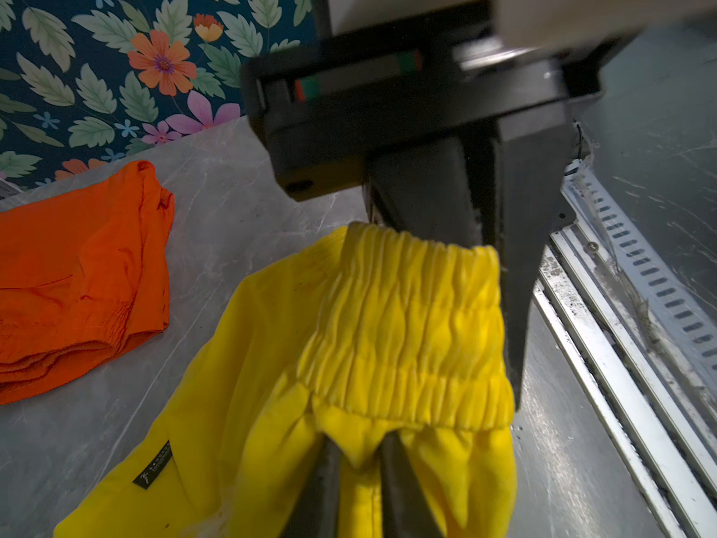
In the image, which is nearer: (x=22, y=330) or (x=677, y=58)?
(x=22, y=330)

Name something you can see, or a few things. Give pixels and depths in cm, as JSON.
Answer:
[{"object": "orange shorts", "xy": [52, 288], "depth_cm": 38.2}, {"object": "elastic waistband", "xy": [406, 316], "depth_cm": 7.3}]

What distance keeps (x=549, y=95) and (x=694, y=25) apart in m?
0.605

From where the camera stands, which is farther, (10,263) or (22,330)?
(10,263)

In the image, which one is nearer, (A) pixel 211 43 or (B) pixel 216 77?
(A) pixel 211 43

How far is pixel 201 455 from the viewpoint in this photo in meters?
0.270

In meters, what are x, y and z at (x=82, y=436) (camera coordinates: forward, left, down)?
(0.316, 0.288, 0.165)

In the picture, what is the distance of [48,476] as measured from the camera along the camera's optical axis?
30.5 centimetres

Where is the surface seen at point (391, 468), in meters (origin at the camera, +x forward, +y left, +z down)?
(0.073, -0.008, 0.046)

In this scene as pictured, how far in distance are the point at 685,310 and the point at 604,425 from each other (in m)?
0.130

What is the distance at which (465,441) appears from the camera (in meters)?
0.077

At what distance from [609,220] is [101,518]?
1.754 ft

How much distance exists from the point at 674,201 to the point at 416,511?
0.426 metres

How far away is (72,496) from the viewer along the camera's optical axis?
11.54 inches

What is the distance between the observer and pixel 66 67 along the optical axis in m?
0.442

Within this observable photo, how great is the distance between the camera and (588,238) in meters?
0.313

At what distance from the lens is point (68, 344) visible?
1.015 feet

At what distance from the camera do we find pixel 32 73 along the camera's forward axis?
435 mm
